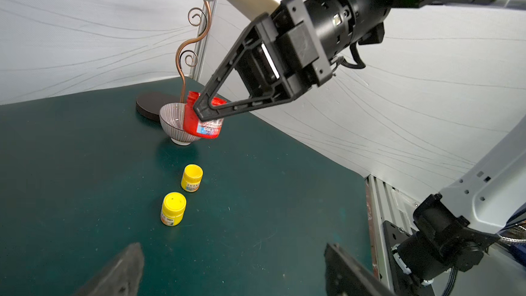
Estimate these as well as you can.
Input: Someone sees this photo reflected in a mirror. Which half, left or right, should they look at to find the part of the striped bowl located at (x=173, y=110)?
Output: right
Input: Suppose the image is mirrored so that its top and bottom trade places. Is the striped bowl located at (x=173, y=110) then on the left or right side?
Output: left
